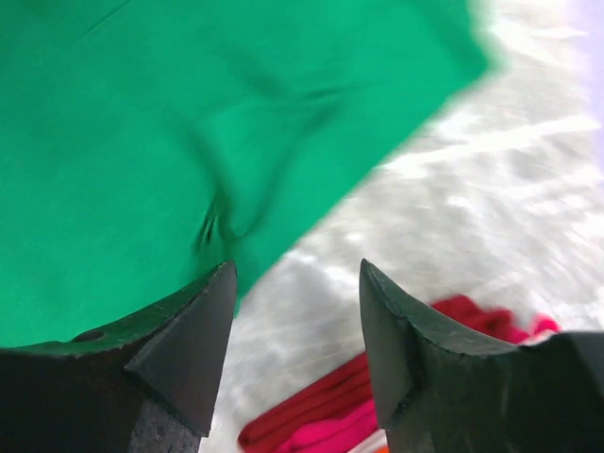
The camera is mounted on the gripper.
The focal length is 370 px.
Give me the range from the camera to the point at x=109, y=76. Roughly is fine. Reply in plain English.
The depth is 180 mm.
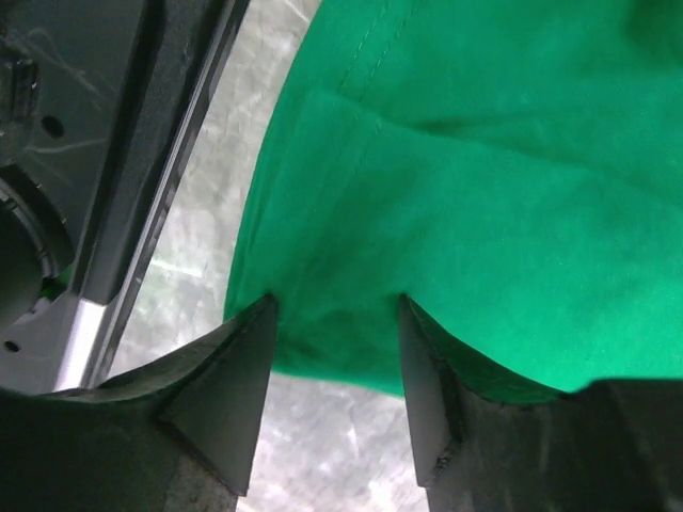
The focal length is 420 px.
Give me the range from the camera to the point at x=255, y=91. Roughly is fine. Reply in plain English.
The depth is 115 mm.
